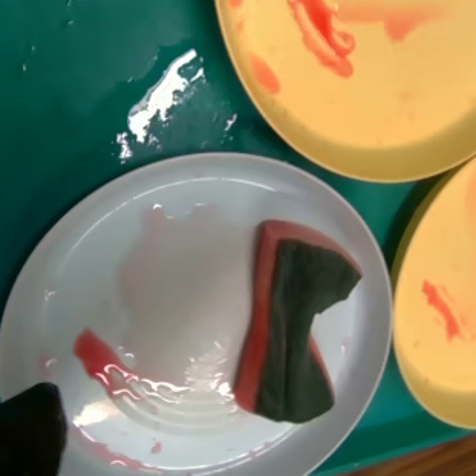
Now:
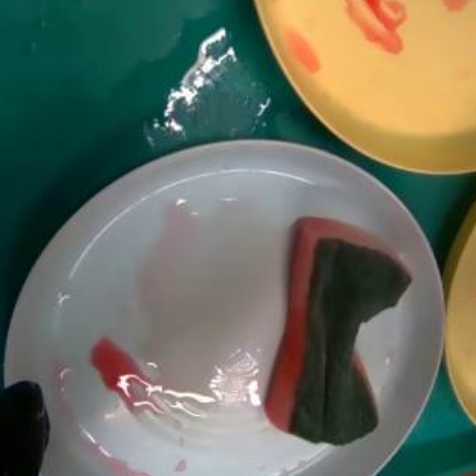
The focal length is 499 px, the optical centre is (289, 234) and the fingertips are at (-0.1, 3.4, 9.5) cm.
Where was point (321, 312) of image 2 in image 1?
[282, 305]
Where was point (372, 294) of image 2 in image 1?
[326, 288]
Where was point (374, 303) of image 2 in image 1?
[327, 296]
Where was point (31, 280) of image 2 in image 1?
[21, 279]
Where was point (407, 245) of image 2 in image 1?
[358, 245]
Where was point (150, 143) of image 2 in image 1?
[129, 155]
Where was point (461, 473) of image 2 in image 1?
[412, 451]
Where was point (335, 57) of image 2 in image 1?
[293, 79]
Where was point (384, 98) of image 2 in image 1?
[337, 116]
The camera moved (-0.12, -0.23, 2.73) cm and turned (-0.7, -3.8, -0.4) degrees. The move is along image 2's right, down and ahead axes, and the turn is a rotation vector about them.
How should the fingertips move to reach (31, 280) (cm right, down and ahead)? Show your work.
In image 1: (21, 279)
Lens distortion: small
Without the rotation = (21, 279) rotated by (0.7, 3.8, 0.4) degrees = (62, 270)
Disparity in x = 62 - 31 = 31 px
Pixels from centre = 62 - 289 = -227 px
Depth = (focal length * move right - pixels from centre * move ahead) / disparity = (499 * (-0.12) - (-227) * 2.73) / 31 = (-59.88 - (-619.71)) / 31 = 559.83 / 31 = 18.1 cm
Right of the camera = (x - centre x) * depth / focal length = (31 - 289) * 18.1 / 499 = -9.4 cm
Down from the camera = (y - centre y) * depth / focal length = (280 - 234) * 18.1 / 499 = 1.7 cm
Offset = (right, down, depth) - fingertips = (-9.4, 1.7, 18.1) - (-0.1, 3.4, 9.5) = (-9.3, -1.7, 8.6) cm
Between the fingers? no
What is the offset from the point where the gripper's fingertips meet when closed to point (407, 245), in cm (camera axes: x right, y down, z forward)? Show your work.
In image 1: (358, 245)
Lens distortion: small
Without the rotation = (358, 245) rotated by (0.7, 3.8, 0.4) degrees = (392, 240)
Disparity in x = 392 - 407 = -15 px
Pixels from centre = 392 - 289 = 103 px
Depth = (focal length * move right - pixels from centre * move ahead) / disparity = (499 * (-0.12) - 103 * 2.73) / (-15) = (-59.88 - 281.19) / (-15) = -341.07 / (-15) = 22.7 cm
Right of the camera = (x - centre x) * depth / focal length = (407 - 289) * 22.7 / 499 = 5.4 cm
Down from the camera = (y - centre y) * depth / focal length = (245 - 234) * 22.7 / 499 = 0.5 cm
Offset = (right, down, depth) - fingertips = (5.4, 0.5, 22.7) - (-0.1, 3.4, 9.5) = (5.5, -2.9, 13.2) cm
Between the fingers? no
